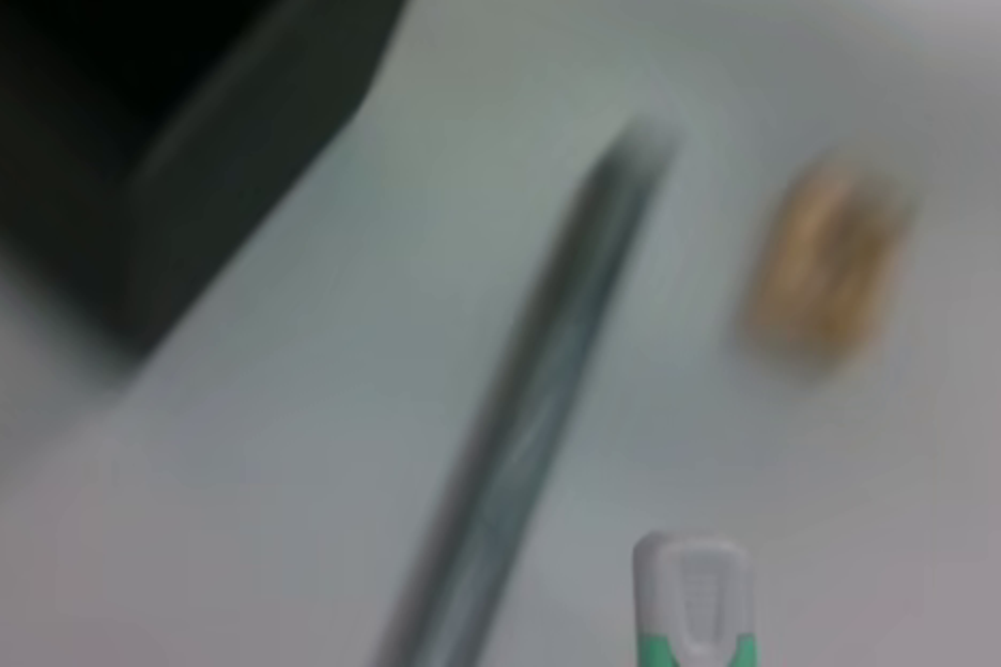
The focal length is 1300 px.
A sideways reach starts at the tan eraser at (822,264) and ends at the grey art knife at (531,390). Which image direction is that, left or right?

left

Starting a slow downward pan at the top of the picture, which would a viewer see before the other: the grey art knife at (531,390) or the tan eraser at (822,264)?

the tan eraser

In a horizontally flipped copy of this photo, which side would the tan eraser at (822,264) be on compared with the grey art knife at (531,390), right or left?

left

